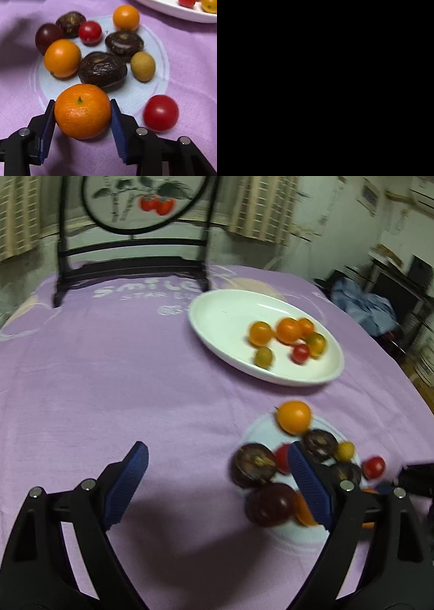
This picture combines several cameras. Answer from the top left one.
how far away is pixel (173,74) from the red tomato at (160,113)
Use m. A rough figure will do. 0.06
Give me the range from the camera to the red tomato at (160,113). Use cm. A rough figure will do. 11
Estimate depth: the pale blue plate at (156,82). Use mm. 146
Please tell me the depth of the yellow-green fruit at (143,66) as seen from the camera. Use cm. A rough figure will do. 13
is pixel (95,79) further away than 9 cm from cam yes
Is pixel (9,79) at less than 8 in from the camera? yes
